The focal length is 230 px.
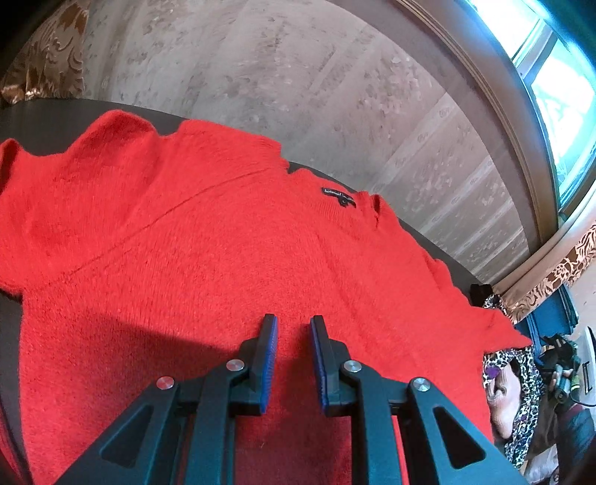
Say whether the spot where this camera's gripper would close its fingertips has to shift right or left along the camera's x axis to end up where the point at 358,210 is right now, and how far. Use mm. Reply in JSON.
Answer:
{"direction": "right", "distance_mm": 77}

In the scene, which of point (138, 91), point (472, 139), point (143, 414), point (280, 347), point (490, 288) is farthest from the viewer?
point (490, 288)

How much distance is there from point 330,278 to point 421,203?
0.359 metres

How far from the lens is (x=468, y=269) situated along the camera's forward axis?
1.914 ft

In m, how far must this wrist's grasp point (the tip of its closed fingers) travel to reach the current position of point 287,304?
0.009

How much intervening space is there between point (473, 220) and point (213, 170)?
575mm

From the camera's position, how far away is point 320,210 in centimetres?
21.7

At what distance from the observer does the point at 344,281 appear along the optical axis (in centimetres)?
17.1

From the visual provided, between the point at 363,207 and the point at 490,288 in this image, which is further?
the point at 490,288

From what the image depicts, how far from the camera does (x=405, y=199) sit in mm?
404

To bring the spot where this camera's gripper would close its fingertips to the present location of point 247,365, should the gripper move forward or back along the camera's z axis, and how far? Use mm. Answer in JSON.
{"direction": "back", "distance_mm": 50}

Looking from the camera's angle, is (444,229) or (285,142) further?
(444,229)

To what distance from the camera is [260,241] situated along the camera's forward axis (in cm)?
15.0

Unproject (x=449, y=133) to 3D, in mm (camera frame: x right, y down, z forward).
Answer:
(270, -213, 287)

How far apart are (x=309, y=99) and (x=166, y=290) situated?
0.308m

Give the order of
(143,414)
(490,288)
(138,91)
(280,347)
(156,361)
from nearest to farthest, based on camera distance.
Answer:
(143,414)
(156,361)
(280,347)
(138,91)
(490,288)

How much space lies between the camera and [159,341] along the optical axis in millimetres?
88

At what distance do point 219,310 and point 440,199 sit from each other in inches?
18.50

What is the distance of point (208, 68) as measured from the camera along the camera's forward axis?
0.733 ft

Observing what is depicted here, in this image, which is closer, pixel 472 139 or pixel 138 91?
pixel 138 91

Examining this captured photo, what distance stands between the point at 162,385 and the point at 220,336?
0.044m

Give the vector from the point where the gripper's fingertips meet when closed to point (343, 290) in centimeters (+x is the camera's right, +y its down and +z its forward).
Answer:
(3.6, -0.9, 3.4)

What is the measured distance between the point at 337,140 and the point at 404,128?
4.55 inches

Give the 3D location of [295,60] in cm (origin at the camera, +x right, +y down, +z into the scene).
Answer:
(0.2, -26.4, 22.6)

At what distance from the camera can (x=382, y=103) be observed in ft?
0.883

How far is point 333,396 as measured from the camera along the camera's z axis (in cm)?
6.8

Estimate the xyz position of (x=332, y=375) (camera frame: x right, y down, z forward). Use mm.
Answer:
(14, 45, 77)
